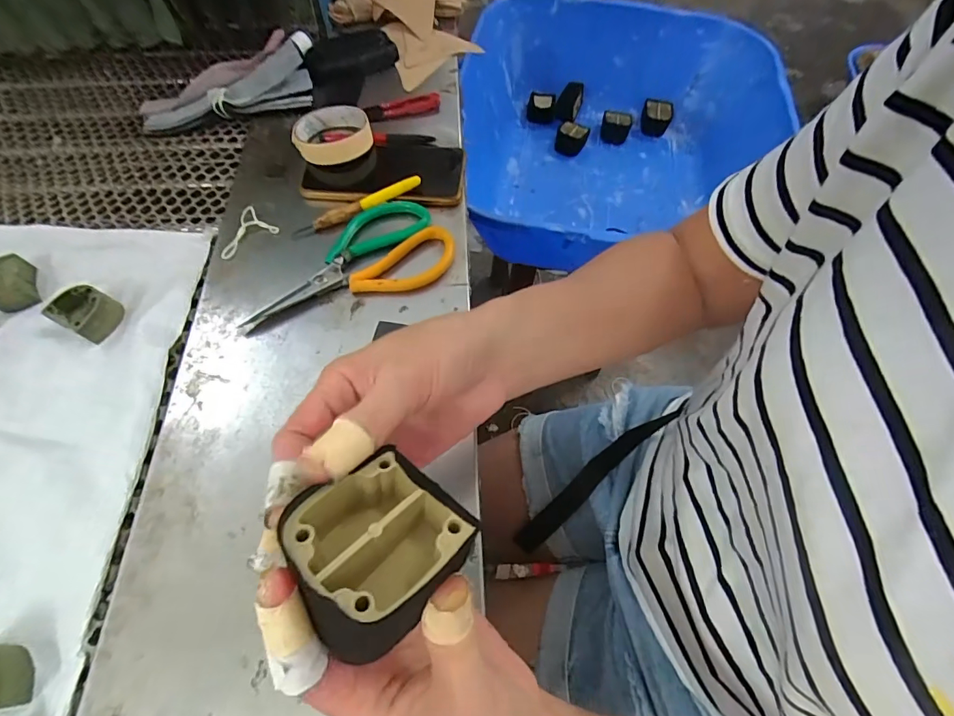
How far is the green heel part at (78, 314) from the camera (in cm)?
39.3
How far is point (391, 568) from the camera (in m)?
0.150
